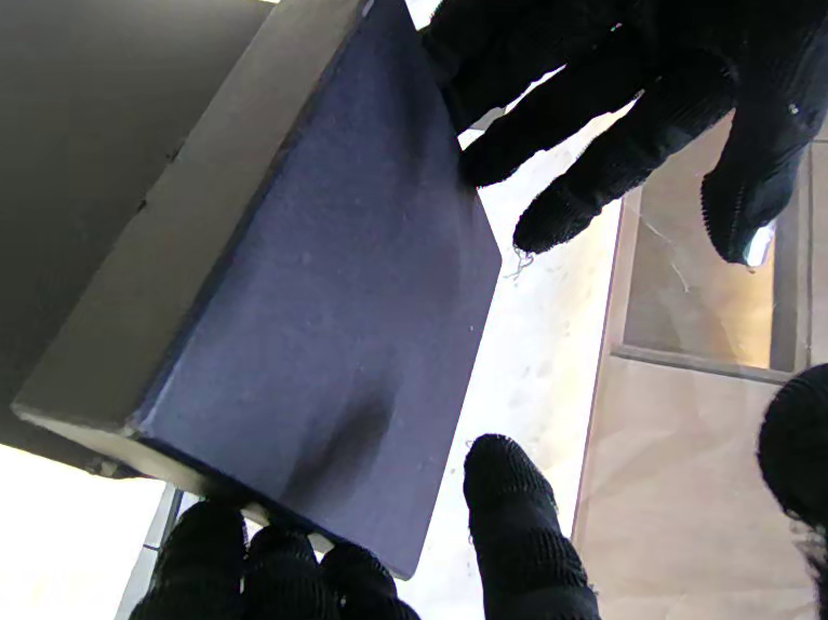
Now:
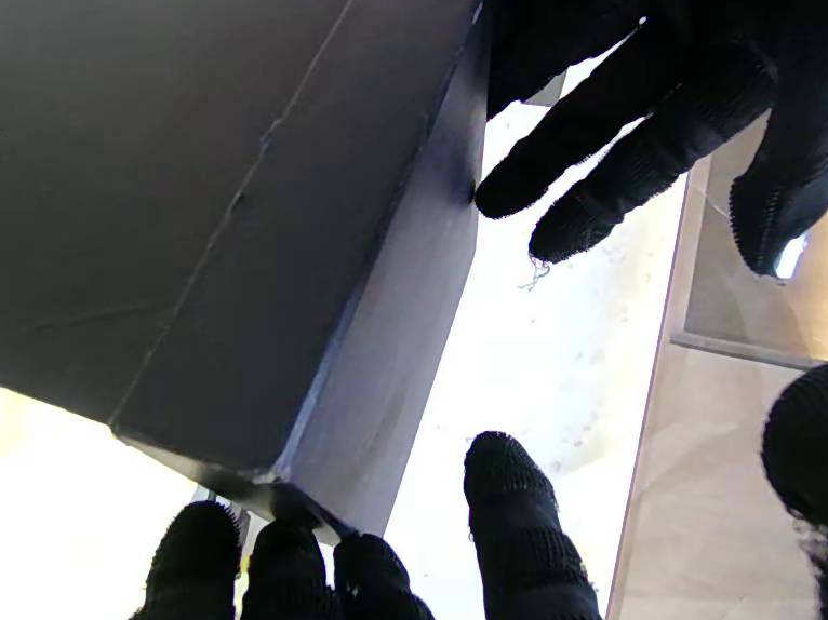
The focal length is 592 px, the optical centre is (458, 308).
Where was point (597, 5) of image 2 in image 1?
moved
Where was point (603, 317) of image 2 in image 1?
[548, 332]
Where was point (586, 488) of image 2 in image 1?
hidden
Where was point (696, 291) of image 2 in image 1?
[634, 305]
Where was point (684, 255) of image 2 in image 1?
[622, 271]
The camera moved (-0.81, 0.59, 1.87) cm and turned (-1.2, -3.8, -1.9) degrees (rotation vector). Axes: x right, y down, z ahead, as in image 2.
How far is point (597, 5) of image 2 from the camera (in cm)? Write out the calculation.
Same point in image 1: it moved, so can't triangulate
Estimated depth ~ 17.3 cm
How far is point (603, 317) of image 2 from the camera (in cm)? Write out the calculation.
Same point in image 1: (548, 332)
Lens distortion: small
With the camera's turn undone = (548, 332) rotated by (1.2, 3.8, 1.9) degrees = (588, 323)
Shift in x = 588 - 603 = -15 px
Pixels from centre = 588 - 458 = 130 px
Depth = (focal length * move right - pixels from centre * move ahead) / shift = (592 * (-0.81) - 130 * 1.87) / (-15) = (-479.52 - 243.1) / (-15) = -722.62 / (-15) = 48.2 cm
